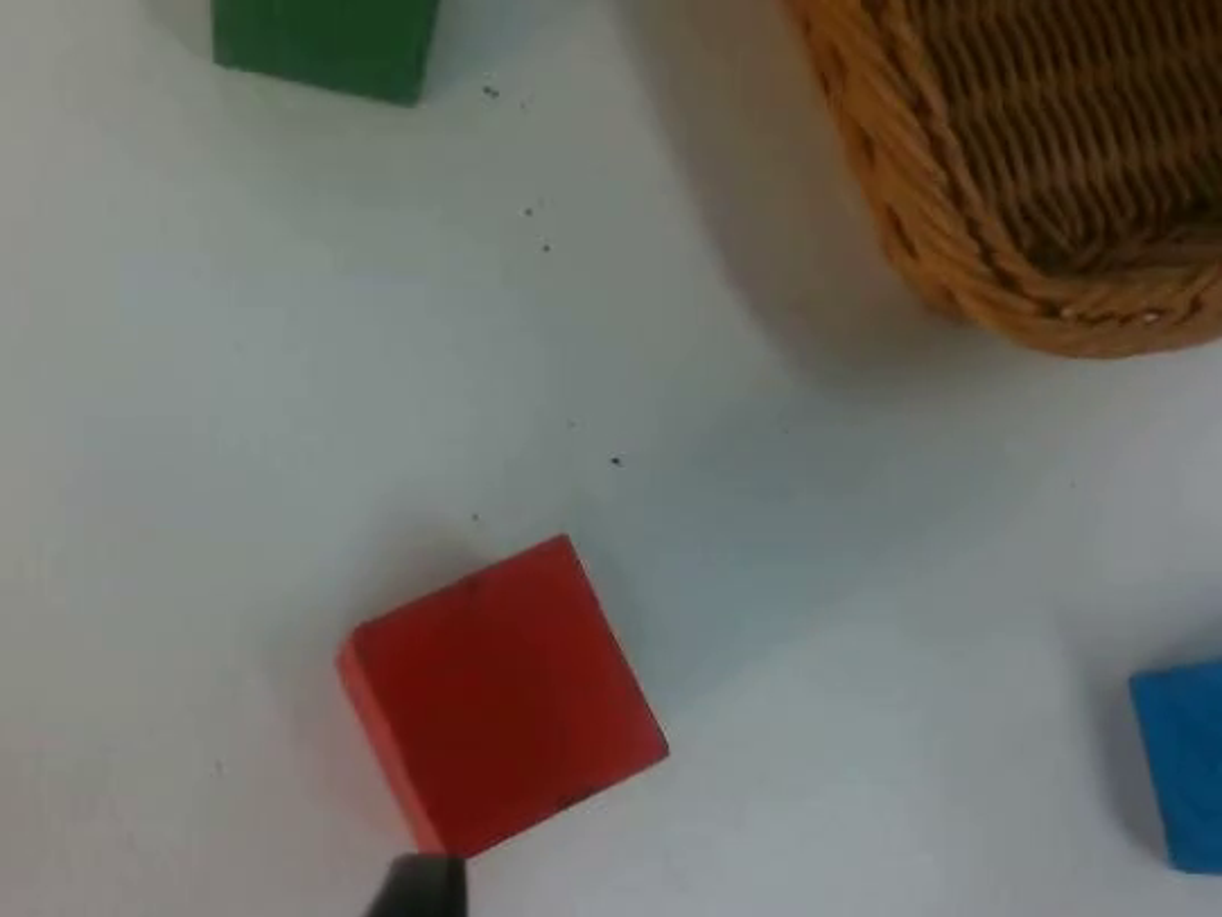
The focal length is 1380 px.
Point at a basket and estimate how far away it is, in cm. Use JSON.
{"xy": [1033, 141], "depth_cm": 35.7}
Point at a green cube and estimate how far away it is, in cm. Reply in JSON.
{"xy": [360, 46], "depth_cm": 31.6}
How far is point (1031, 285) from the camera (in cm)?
28.9
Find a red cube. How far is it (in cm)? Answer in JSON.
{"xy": [495, 694], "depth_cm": 27.0}
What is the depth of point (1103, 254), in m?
0.35
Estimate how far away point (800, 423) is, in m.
0.34
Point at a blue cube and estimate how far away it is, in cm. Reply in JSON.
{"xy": [1180, 701], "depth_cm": 32.8}
